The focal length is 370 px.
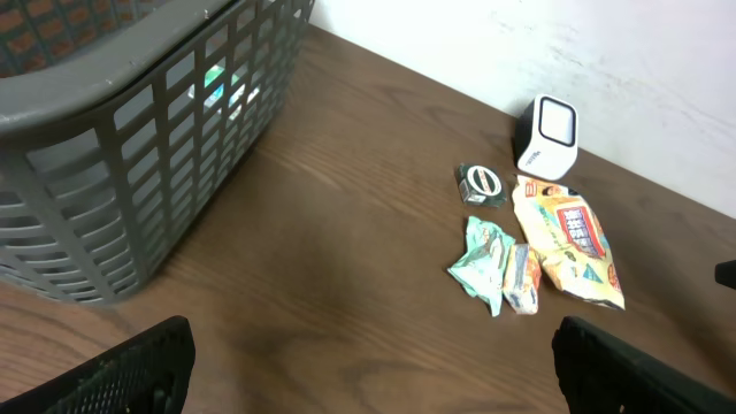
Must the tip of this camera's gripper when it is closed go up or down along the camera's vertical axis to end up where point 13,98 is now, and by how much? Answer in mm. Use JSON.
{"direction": "up", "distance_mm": 71}

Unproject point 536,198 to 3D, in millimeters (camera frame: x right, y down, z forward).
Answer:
(253, -14, 570)

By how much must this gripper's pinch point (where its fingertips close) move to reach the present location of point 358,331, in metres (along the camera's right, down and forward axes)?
(-0.012, 0.096, 0.295)

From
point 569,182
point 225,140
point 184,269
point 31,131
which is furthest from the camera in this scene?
point 569,182

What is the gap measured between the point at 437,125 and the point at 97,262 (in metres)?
0.521

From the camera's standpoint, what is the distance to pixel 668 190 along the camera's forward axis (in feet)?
2.501

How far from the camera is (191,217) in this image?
348mm

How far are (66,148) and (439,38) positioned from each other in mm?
618

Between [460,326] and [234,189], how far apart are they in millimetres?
310

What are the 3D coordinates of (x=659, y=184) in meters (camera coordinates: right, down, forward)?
(0.595, -0.048, 0.763)

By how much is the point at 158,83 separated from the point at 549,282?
51.1 centimetres

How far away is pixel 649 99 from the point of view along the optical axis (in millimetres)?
651

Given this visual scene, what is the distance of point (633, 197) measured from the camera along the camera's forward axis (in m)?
0.706

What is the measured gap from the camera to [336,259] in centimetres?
43.1

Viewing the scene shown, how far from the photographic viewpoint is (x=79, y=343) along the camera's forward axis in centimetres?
31.0

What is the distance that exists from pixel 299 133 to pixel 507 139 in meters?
0.382

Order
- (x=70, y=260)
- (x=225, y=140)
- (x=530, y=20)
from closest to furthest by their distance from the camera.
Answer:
1. (x=70, y=260)
2. (x=225, y=140)
3. (x=530, y=20)

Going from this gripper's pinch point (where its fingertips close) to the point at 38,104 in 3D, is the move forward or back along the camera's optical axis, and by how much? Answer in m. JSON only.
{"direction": "forward", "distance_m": 0.034}

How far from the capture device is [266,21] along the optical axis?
30.5cm

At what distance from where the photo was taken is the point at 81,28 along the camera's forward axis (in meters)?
0.428

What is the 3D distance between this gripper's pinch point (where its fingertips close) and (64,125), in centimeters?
13.9

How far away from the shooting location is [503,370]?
0.416 m

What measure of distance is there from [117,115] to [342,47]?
560mm

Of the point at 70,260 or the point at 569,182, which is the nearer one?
the point at 70,260

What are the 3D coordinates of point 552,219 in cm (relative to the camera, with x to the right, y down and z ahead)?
(26.8, 1.7, 55.1)

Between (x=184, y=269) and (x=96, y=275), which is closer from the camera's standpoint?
(x=96, y=275)

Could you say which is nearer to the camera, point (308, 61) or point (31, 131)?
point (31, 131)
